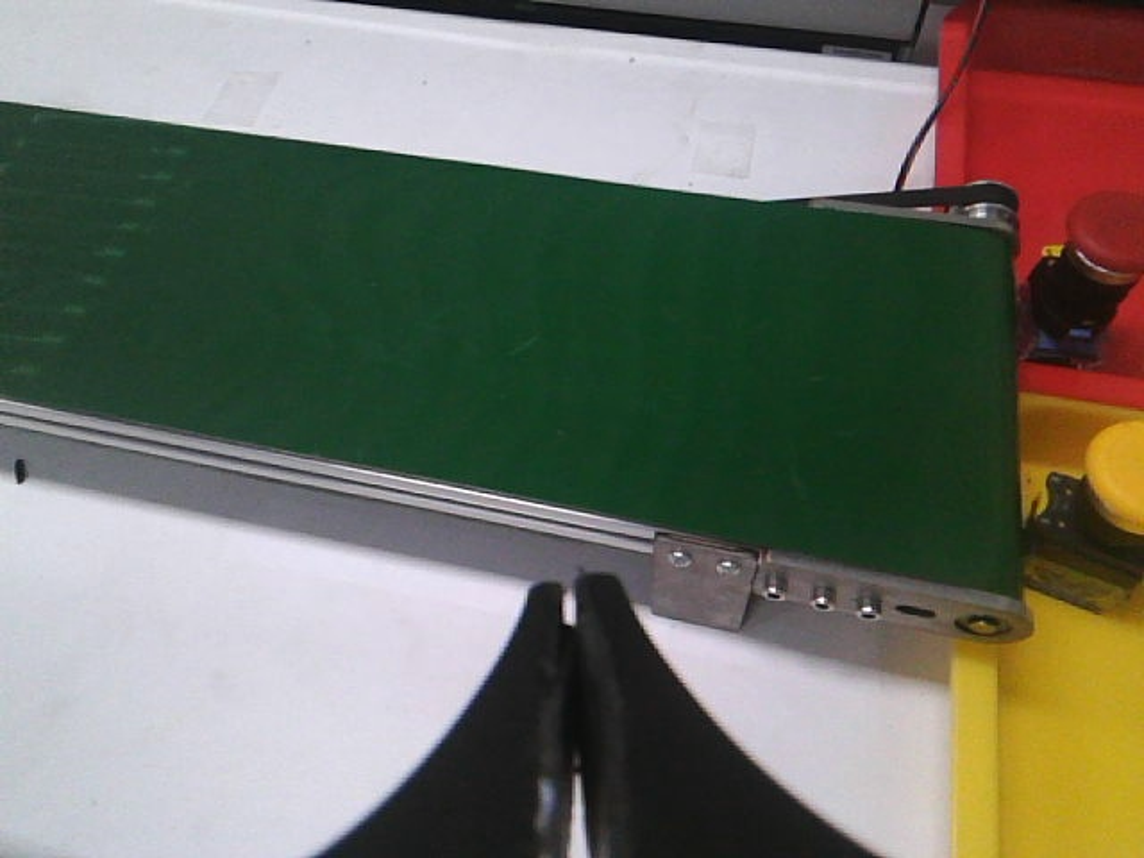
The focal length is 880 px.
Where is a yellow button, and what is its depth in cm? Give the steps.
Location: (1114, 456)
Endpoints: (1114, 424), (1114, 524)
Size in pixels = 524 - 424 = 100 px
Actual size: about 3.2 cm
Depth = focal length * actual size / size in pixels = 880 * 3.2 / 100 = 28.2 cm
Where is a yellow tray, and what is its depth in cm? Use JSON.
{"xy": [1046, 705], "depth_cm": 31.1}
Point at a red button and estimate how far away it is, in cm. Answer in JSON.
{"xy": [1105, 222], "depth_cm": 32.5}
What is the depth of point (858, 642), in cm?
32.9
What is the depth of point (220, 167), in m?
0.38
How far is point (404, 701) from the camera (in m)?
0.33
